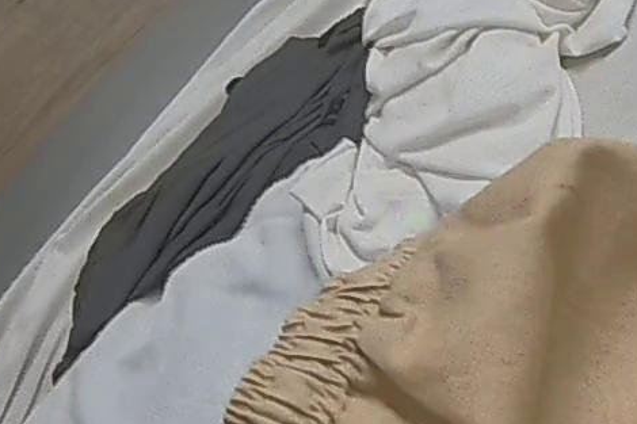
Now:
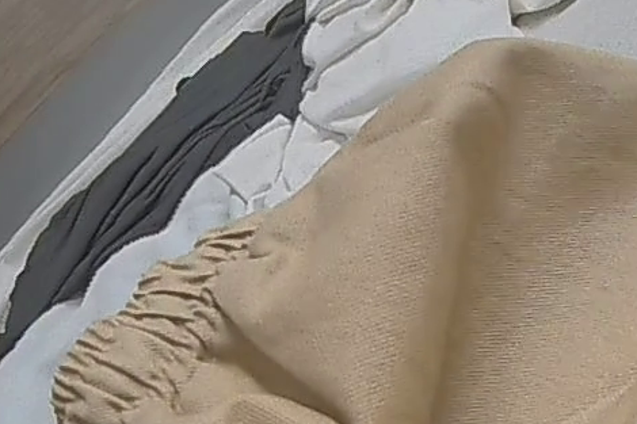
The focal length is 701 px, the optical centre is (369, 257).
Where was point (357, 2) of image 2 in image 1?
[417, 37]
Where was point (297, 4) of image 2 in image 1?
[352, 23]
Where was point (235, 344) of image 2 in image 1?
[378, 384]
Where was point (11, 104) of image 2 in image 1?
[56, 94]
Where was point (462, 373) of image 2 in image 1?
[551, 412]
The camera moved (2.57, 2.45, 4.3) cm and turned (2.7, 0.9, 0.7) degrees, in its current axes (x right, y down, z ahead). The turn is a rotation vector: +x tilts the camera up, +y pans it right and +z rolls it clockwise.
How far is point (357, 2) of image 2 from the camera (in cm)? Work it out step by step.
In image 1: (417, 37)
Lens distortion: too large to triangulate
Depth by eye ≈ 33.8 cm
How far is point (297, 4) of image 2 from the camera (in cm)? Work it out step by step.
In image 1: (352, 23)
Lens distortion: too large to triangulate
Depth by eye ≈ 45.1 cm
